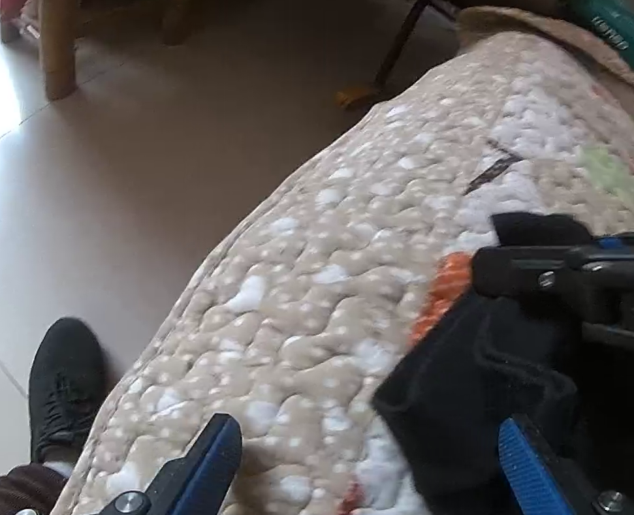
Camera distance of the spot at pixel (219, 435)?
It's roughly 0.100 m from the lens.
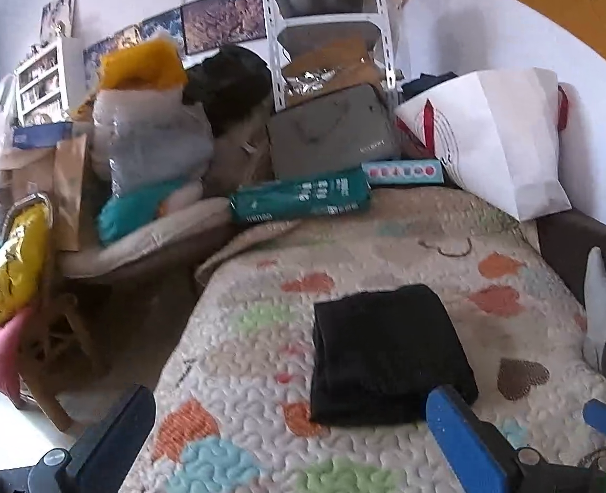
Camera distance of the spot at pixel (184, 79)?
It's roughly 1.023 m from the lens.
